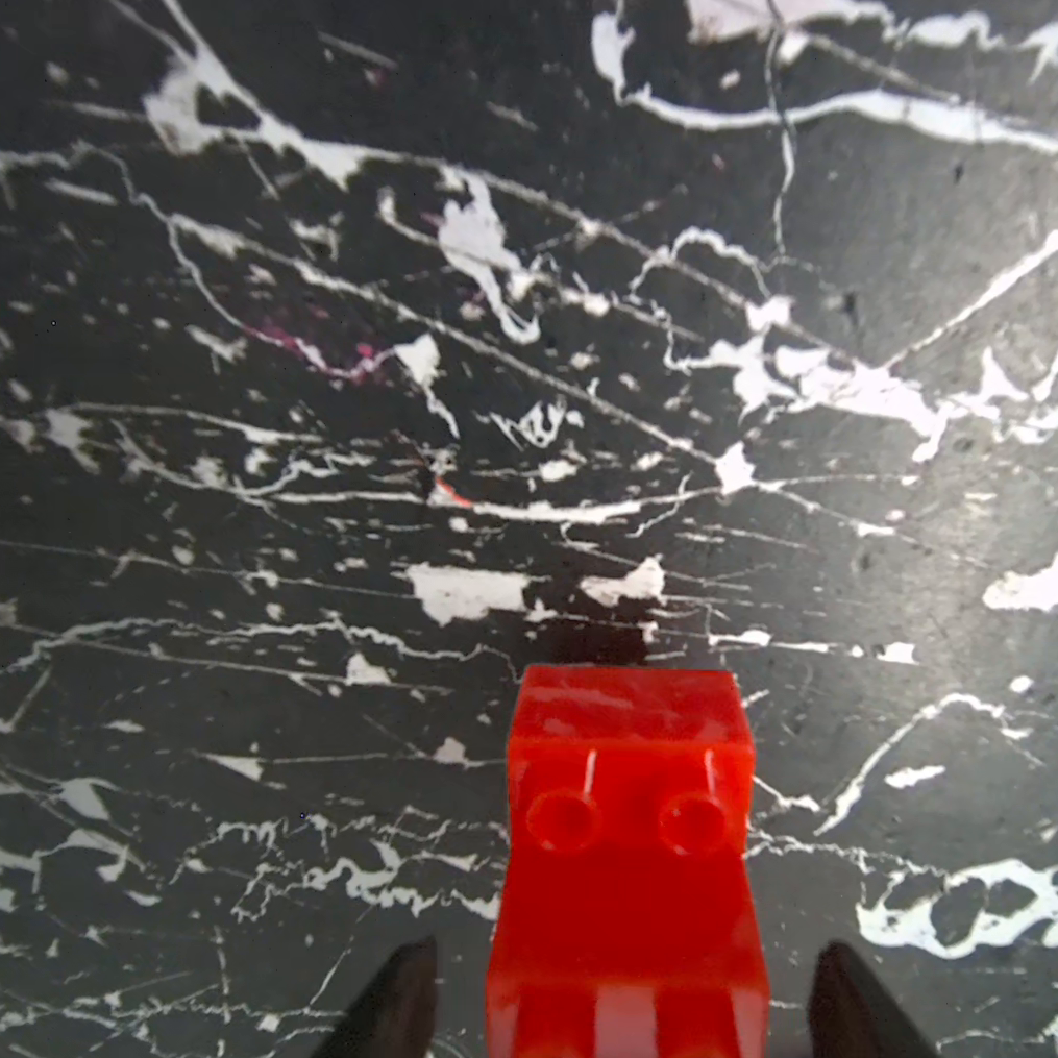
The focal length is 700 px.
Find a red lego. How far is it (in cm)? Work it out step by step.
Position in the image: (626, 986)
Edge pixels: (494, 936), (760, 945)
Span in the image = sqrt((760 - 494)^2 + (945 - 936)^2) = 266 px
True span: about 3.1 cm
Depth = focal length * true span / span in the image = 700 * 3.1 / 266 = 8.2 cm
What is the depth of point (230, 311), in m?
0.107
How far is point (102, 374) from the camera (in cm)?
11.0
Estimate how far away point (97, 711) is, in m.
0.132
